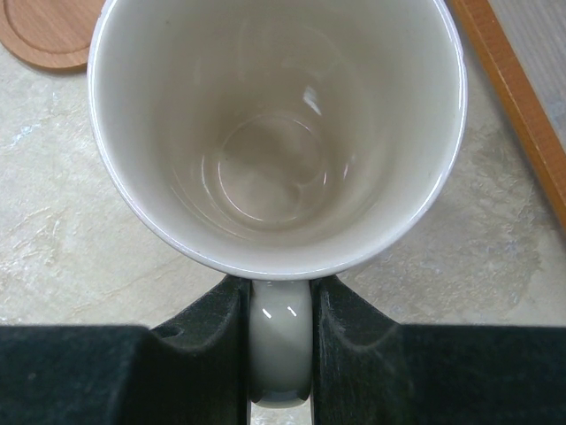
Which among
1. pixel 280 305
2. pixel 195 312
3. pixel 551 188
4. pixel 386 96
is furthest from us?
pixel 551 188

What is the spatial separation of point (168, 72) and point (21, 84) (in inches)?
7.47

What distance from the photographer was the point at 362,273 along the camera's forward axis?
0.808ft

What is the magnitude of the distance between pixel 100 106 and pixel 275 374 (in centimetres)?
8.2

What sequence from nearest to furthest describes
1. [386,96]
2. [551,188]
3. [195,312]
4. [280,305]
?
[195,312] → [280,305] → [386,96] → [551,188]

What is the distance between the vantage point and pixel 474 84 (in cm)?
25.9

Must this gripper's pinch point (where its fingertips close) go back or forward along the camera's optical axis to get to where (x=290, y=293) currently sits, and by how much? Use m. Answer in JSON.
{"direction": "back", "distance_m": 0.039}

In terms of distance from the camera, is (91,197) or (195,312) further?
(91,197)

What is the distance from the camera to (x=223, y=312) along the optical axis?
0.285 ft

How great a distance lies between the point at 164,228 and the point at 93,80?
0.039 meters

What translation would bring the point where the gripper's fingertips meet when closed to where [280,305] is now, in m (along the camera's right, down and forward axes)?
(0.000, 0.009, -0.040)

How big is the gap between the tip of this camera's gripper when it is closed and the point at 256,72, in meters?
0.075

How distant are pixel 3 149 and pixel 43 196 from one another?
0.131 ft

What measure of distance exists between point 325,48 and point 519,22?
8.04 inches

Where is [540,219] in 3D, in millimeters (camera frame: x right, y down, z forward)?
(173, 5, 254)

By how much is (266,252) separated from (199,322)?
29mm

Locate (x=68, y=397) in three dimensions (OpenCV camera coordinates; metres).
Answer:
(-0.017, 0.015, 0.031)

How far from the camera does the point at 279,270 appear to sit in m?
0.092

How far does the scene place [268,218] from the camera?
21.1 centimetres

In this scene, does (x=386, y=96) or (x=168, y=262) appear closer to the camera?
(x=386, y=96)

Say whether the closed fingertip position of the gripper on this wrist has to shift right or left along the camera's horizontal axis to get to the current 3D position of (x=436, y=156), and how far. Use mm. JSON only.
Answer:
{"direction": "right", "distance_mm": 42}

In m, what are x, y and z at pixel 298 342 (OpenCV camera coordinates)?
(0.004, 0.036, 0.107)

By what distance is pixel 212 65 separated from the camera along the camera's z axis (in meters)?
0.136

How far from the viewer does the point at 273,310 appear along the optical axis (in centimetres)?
10.9

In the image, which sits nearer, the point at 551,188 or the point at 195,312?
the point at 195,312

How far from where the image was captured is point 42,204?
0.241 meters

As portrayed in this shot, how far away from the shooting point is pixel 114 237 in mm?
241
